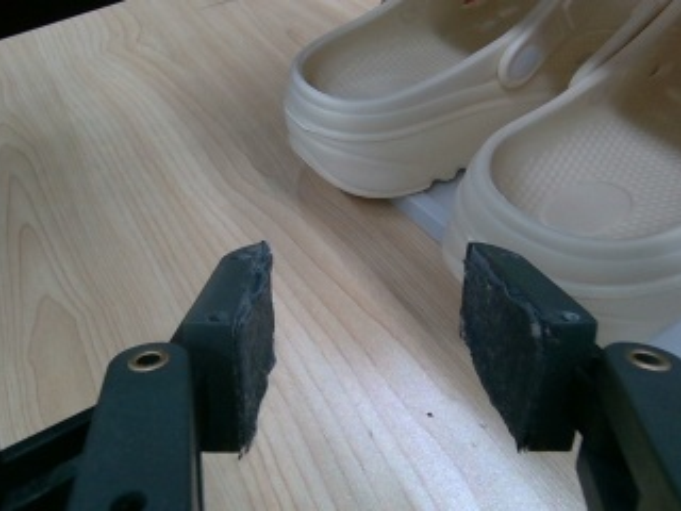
### Could you check which is nearer to the camera, the surface at x=198, y=175 or the surface at x=567, y=37? Answer in a sentence.
It's the surface at x=567, y=37.

### Guess how far the surface at x=22, y=424 is from the lens. Tell me briefly.
Somewhere near 18.2 centimetres.

### How far does the camera sit from the surface at x=171, y=73? Tell me briefly.
34.3 centimetres from the camera.

### Any idea how far the surface at x=22, y=424 is from the surface at x=198, y=175? Tell me briefly.
Estimated: 15.0 centimetres.

### The surface at x=343, y=405 — depth? Tell me briefly.
About 17.8 centimetres.

### What depth would a depth sensor at the camera report for the surface at x=335, y=262? Tell me briefly.
Estimated at 22.2 centimetres.

### Tell me how far into the scene the surface at x=613, y=47 sits, measured from the camera. Answer in a sentence.
The depth is 18.1 centimetres.

